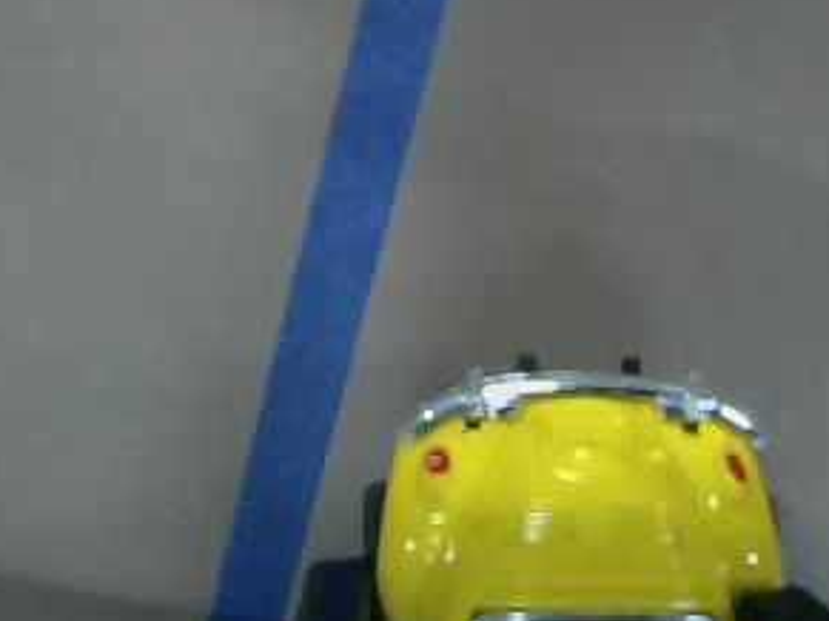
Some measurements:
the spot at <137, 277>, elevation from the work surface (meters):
0.000
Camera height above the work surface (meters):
0.163
